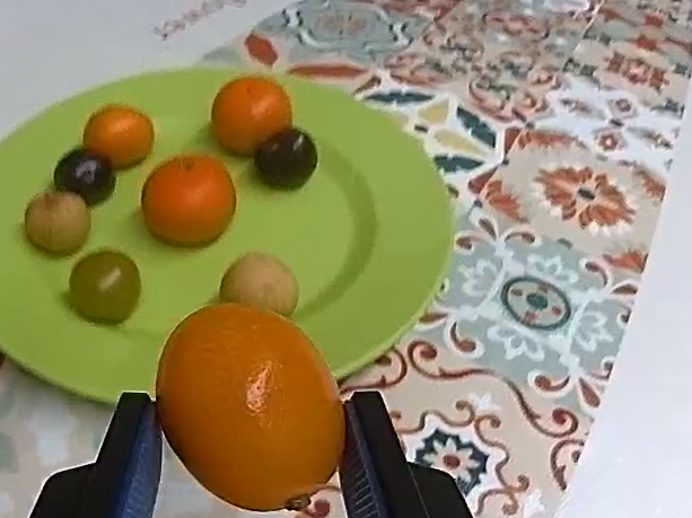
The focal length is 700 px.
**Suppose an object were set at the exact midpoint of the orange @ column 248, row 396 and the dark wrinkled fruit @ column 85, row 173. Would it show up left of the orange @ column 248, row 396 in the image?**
Yes.

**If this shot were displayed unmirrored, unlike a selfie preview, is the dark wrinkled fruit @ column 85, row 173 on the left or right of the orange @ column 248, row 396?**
Left.

